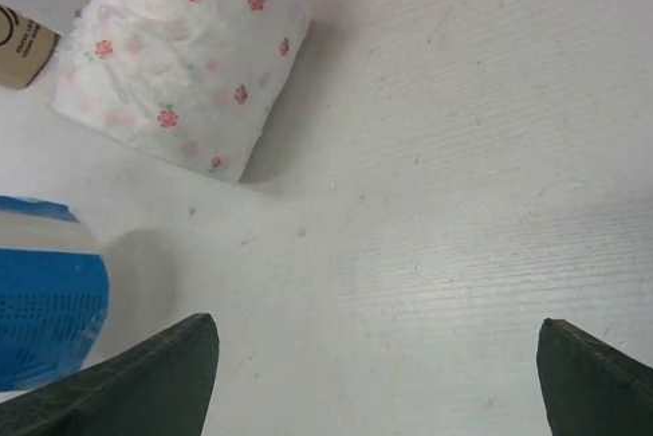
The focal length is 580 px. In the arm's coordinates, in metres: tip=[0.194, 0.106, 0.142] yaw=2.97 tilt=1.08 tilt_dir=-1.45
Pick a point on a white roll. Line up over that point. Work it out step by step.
White roll: pixel (180, 46)
Where the gripper would land: (523, 329)
Error right in the picture ≈ -0.145 m
Error up in the picture ≈ 0.137 m
Picture right, in the arm's axes = (cos(yaw), sin(yaw)) = (cos(2.97), sin(2.97)) = (-0.985, 0.171)
Picture up, in the arm's axes = (-sin(yaw), cos(yaw)) = (-0.171, -0.985)
Move = error right · picture right + error up · picture up = -0.145 · (-0.985, 0.171) + 0.137 · (-0.171, -0.985) = (0.119, -0.160) m
Goal = tip + move = (0.194, 0.106) + (0.119, -0.160) = (0.313, -0.054) m
Distance to move = √(0.119² + (-0.160)²) = 0.199 m
Lined up before the move (within 0.02 m)? 0.199 ≥ 0.02, so no
